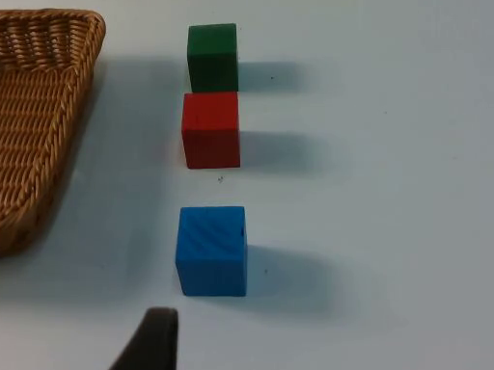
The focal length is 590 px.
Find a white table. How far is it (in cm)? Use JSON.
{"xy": [395, 187], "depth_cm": 51.0}
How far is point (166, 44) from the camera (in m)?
0.68
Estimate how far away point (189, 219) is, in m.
0.44
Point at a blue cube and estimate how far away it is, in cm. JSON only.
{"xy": [211, 250], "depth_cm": 41.8}
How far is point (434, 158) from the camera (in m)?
0.53
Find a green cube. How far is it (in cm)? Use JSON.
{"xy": [211, 58], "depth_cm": 56.6}
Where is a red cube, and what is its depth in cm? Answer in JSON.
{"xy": [211, 129], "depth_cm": 50.2}
